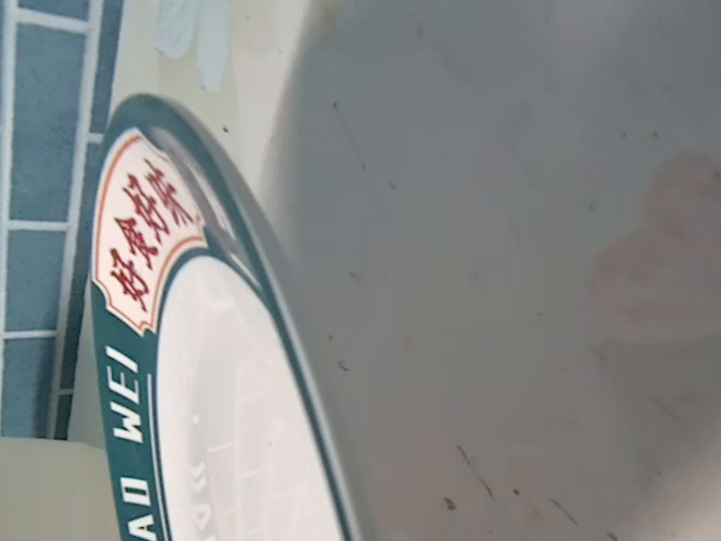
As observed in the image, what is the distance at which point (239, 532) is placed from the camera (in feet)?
0.545

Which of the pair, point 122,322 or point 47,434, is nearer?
point 122,322

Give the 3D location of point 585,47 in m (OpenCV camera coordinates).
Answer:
(0.049, -0.042, 0.165)

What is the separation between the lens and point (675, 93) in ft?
0.477

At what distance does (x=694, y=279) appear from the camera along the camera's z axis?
138 mm

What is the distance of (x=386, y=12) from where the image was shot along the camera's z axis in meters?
0.227

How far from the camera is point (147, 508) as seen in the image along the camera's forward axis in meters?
0.202

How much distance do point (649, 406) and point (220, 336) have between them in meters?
0.090

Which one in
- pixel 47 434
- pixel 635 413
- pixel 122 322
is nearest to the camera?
pixel 635 413

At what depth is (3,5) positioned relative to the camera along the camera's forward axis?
1.383ft

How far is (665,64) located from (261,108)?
176 mm

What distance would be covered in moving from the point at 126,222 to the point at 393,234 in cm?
8.1

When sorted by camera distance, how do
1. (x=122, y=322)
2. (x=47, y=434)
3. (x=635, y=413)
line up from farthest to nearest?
(x=47, y=434), (x=122, y=322), (x=635, y=413)

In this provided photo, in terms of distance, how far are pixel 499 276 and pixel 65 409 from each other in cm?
52.9

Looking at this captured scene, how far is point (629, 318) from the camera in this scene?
0.150 meters

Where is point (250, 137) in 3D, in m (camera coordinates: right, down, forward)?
(-0.040, -0.044, 0.303)

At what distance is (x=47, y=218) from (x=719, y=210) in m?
0.455

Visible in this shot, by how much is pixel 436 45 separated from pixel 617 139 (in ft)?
0.221

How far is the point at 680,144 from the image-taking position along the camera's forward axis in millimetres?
143

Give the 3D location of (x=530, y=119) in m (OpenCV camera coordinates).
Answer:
(0.041, -0.031, 0.177)

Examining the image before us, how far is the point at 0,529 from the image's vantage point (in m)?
0.365
